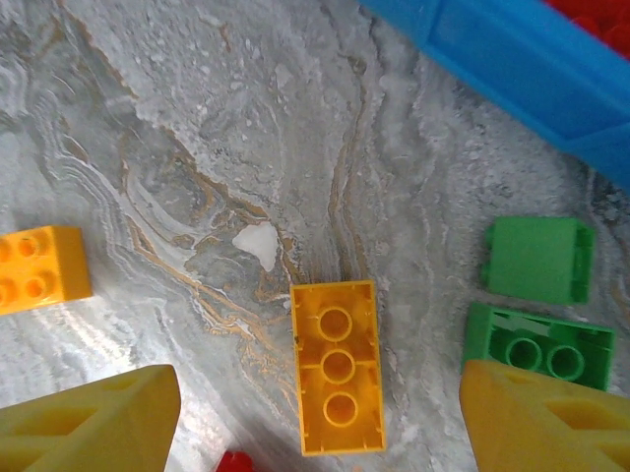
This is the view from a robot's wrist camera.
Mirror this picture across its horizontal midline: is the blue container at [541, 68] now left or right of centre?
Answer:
Right.
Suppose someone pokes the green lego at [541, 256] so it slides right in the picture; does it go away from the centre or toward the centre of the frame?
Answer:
Away from the centre.
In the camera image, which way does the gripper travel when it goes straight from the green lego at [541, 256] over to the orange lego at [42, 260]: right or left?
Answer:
Left.
